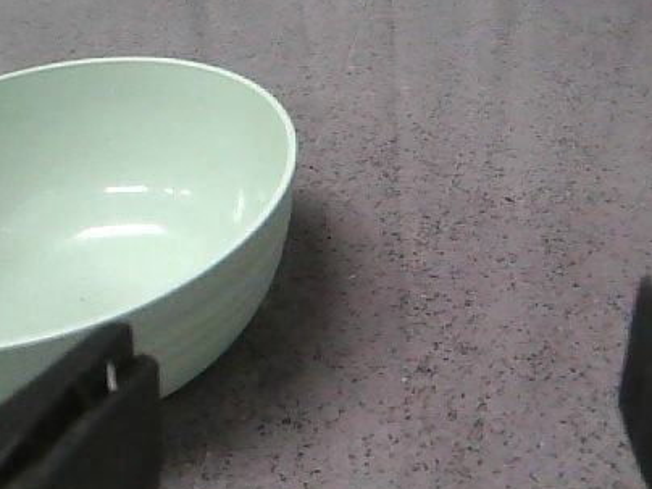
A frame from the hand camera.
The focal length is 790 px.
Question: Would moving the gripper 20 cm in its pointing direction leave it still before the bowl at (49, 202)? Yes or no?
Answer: yes

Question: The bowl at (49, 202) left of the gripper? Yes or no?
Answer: yes

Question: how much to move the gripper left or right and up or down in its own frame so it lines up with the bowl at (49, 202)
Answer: left: 17.0 cm and down: 9.6 cm

